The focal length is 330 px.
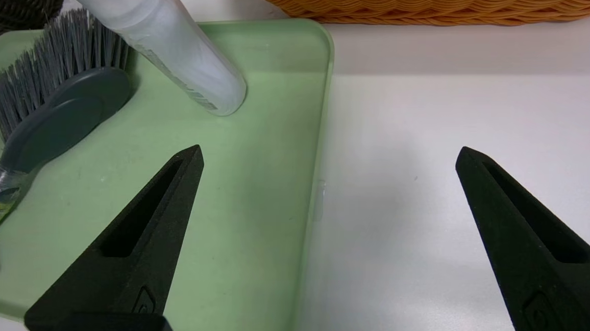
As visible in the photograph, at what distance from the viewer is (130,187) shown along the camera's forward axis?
280mm

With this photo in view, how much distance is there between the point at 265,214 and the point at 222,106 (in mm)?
89

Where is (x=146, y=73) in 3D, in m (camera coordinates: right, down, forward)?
(-0.137, -0.085, 0.309)

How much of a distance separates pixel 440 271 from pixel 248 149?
0.161m

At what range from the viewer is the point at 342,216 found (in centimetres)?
23.1

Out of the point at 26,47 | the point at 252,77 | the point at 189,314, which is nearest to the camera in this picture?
the point at 189,314

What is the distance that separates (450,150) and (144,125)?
25.0 cm

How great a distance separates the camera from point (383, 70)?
0.254 metres

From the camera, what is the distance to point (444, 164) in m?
0.224

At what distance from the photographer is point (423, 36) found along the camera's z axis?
25.3 centimetres

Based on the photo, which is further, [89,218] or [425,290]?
[89,218]

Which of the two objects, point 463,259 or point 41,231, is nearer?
point 463,259

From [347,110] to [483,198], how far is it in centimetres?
16.2

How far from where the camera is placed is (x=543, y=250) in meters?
0.072

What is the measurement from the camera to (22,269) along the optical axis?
0.287 metres

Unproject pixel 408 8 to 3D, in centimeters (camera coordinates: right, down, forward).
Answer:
(7.8, -10.9, 22.9)

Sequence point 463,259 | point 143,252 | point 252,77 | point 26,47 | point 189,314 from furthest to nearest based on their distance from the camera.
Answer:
point 26,47 > point 252,77 > point 189,314 > point 463,259 > point 143,252

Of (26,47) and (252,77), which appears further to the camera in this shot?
(26,47)

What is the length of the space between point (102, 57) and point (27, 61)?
0.068m

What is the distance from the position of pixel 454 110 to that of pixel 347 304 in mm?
153

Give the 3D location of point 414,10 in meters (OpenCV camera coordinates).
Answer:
(0.084, -0.109, 0.232)

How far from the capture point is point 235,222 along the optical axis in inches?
9.76

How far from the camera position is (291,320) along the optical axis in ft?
0.718
